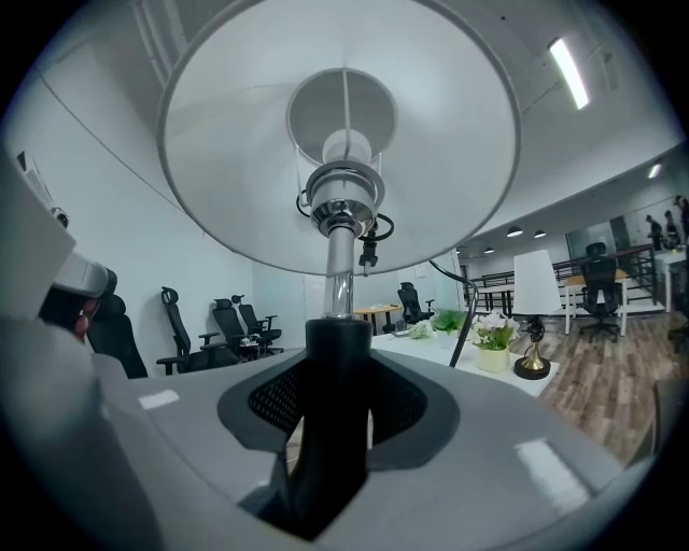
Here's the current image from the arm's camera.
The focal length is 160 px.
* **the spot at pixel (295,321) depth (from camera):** 3.08 m.
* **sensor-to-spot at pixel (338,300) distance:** 0.09 m.
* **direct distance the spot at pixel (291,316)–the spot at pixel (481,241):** 5.54 m.
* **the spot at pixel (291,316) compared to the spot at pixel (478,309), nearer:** The spot at pixel (291,316).
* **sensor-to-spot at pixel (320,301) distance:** 3.24 m.
